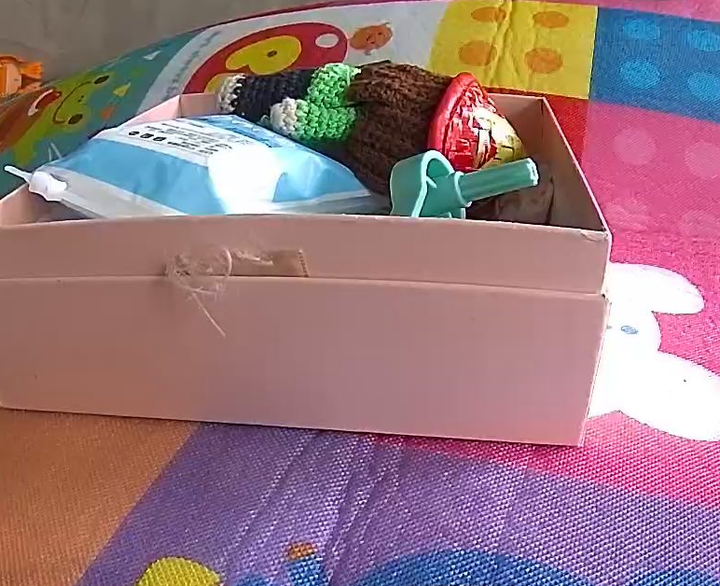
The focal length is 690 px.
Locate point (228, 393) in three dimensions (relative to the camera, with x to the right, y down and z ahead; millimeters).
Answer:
(-39, 29, 205)

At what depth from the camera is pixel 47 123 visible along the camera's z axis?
19.62 inches

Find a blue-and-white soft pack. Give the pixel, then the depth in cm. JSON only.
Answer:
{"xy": [209, 174], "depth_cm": 22.0}

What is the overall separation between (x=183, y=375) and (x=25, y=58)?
1485 millimetres

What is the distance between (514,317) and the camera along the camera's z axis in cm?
18.0

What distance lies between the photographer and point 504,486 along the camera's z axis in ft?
0.60

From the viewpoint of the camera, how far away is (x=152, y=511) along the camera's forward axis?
17.8 cm

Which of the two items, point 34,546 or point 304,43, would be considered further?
point 304,43

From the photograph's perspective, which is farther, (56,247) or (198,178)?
(198,178)

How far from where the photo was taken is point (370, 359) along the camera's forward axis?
19.1 cm

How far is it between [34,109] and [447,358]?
47.7 centimetres

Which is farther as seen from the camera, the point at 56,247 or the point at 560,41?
the point at 560,41

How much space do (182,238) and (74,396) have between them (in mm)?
72

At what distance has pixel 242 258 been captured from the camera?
0.18 meters

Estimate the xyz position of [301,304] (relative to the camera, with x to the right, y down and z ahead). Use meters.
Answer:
(-0.016, 0.003, 0.187)

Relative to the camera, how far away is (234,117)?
289 mm

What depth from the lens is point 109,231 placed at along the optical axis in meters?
0.19

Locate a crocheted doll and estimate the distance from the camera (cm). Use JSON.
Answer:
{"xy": [367, 99], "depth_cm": 27.8}

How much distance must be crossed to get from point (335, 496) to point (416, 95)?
0.549ft
